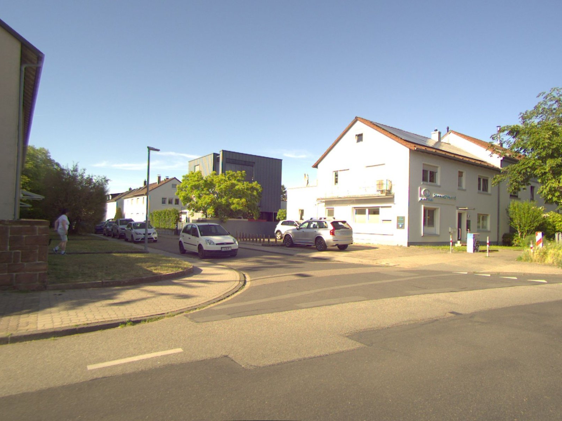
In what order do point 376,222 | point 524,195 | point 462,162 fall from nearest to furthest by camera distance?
point 376,222, point 462,162, point 524,195

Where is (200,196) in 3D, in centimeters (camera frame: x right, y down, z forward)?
(-711, -114, 3016)

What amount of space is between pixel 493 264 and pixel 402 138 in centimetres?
1170

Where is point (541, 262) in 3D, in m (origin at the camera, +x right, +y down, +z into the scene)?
(10.75, 2.08, 14.83)

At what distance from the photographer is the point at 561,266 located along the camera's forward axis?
14028mm

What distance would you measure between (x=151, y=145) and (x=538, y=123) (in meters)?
19.4

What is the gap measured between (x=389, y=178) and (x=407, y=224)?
3140 mm

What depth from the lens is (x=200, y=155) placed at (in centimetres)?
4442

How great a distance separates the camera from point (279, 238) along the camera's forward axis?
24771 mm

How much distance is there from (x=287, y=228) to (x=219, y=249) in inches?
319

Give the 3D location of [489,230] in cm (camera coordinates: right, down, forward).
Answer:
(1728, 160, 2955)

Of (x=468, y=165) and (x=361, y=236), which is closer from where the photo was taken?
(x=361, y=236)

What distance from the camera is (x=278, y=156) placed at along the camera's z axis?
44.6 metres

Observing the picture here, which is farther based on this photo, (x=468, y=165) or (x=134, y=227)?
(x=468, y=165)

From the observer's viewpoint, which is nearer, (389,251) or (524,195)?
(389,251)

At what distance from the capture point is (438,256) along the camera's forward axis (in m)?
16.3

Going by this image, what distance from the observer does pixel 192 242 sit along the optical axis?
15.1 metres

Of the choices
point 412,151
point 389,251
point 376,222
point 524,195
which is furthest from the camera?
point 524,195

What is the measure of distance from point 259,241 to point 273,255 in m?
8.14

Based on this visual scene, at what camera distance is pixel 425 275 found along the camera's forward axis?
10.5 m

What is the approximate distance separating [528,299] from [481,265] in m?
7.21

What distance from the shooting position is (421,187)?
2348 centimetres

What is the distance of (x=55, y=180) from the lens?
23.1 metres
